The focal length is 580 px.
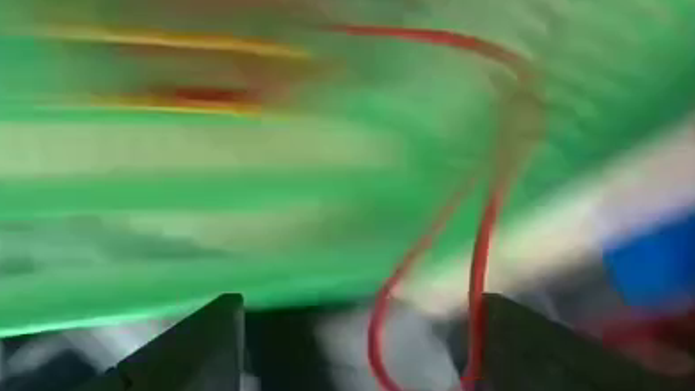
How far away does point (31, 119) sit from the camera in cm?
13.9

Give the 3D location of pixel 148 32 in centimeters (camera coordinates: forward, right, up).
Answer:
(13.4, -4.7, 3.8)

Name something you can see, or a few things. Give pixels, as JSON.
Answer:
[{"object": "red rubber band", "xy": [434, 278]}]

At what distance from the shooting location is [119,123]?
15.2 centimetres

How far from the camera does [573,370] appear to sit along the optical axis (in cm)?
7.7

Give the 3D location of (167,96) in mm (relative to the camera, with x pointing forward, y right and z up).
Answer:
(152, -48, 26)

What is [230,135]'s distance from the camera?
6.86 inches

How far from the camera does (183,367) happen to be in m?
0.072

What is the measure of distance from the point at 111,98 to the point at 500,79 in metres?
0.127

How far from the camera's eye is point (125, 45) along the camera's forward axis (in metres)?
0.134

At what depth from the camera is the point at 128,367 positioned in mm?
70

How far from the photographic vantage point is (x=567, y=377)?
0.078 metres

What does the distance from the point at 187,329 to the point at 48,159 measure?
9.2cm

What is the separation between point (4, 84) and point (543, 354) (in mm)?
126
